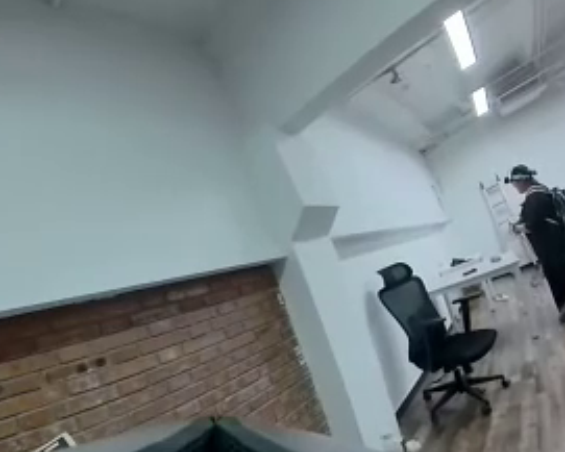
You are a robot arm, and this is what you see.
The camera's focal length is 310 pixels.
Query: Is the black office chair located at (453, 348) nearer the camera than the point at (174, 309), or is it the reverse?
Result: The point at (174, 309)
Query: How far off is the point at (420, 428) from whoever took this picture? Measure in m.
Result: 1.948 meters
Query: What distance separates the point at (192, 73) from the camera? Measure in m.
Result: 1.876 meters
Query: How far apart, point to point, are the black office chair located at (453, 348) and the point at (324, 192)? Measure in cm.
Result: 147.9 centimeters
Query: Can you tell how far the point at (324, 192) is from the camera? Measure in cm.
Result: 188.9 centimeters
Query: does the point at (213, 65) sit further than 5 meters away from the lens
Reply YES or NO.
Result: NO
